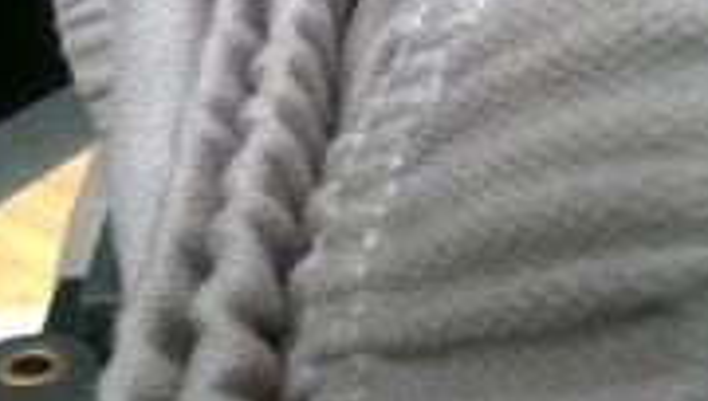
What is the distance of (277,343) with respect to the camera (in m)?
0.074

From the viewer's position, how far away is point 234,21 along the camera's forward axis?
0.259 ft

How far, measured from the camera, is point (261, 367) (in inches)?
2.81

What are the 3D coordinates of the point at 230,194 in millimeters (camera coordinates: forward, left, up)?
(74, 11, 1)

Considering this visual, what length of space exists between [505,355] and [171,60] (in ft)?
0.133

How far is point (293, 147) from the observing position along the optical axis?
2.97 inches

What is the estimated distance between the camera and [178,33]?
80 mm

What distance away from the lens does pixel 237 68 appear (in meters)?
0.078

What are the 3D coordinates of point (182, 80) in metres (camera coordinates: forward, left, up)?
(0.079, 0.016, 0.011)

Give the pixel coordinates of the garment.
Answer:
(564, 237)

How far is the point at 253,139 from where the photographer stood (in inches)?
2.96

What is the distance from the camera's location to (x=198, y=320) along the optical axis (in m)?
0.072

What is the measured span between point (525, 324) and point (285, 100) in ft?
0.095
